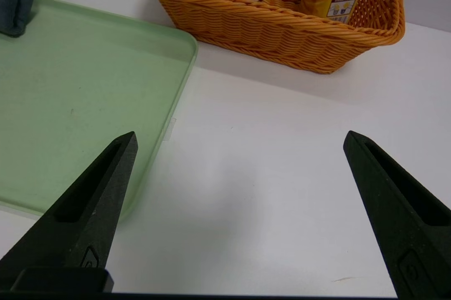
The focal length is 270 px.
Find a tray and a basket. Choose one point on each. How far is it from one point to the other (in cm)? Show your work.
Tray: at (61, 88), depth ≈ 30.9 cm
Basket: at (257, 27), depth ≈ 30.7 cm
Difference across the image ≈ 23.5 cm
Depth difference = 30.9 − 30.7 = 0.2 cm
Distance = √(difference across the image² + depth difference²) = √(23.5² + 0.2²) = 23.5 cm
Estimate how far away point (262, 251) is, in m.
0.243
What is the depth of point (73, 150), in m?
0.273
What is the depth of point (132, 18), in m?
0.362
